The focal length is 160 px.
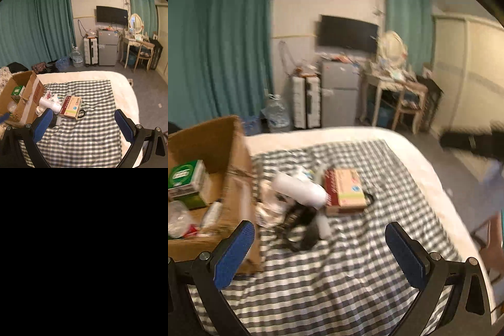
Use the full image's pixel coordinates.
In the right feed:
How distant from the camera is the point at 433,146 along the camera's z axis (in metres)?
1.854

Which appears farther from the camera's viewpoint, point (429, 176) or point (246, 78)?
point (246, 78)

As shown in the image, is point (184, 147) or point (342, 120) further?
point (342, 120)

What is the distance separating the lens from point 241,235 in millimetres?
78

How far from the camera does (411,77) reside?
1719mm

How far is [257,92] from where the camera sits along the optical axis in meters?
1.652

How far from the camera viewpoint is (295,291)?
0.179m

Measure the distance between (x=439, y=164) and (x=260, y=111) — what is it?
2.288 meters

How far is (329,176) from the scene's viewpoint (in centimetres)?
32.3

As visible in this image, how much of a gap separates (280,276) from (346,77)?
1703 millimetres

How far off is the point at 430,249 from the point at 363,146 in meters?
0.322

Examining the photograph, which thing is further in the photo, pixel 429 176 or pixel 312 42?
pixel 312 42

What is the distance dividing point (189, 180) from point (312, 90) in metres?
1.485

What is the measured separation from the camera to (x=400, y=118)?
2.194 meters

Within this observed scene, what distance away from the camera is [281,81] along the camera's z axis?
5.383 feet

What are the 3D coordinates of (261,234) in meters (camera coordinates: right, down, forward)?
(-0.125, 0.113, 0.231)

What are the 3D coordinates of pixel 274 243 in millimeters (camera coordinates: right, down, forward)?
(-102, 128, 231)
